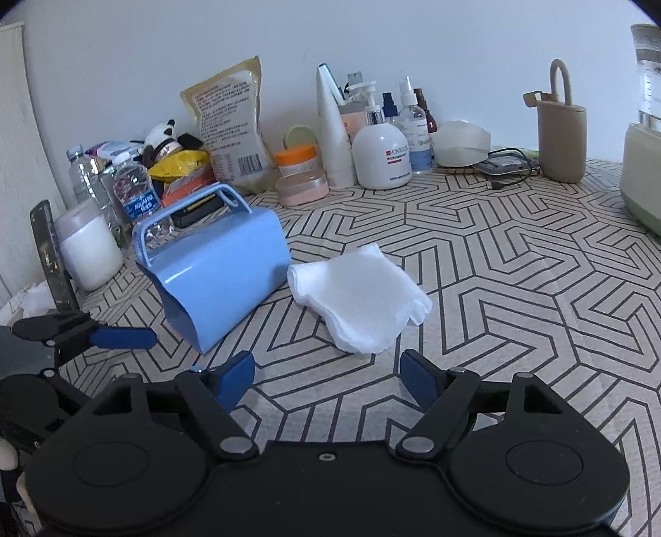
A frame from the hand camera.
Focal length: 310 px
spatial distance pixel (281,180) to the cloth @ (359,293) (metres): 0.284
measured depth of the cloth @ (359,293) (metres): 0.193
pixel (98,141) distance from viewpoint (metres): 0.630
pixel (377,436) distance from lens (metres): 0.132
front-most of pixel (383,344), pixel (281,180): pixel (383,344)
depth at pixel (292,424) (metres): 0.147
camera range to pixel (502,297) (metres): 0.181
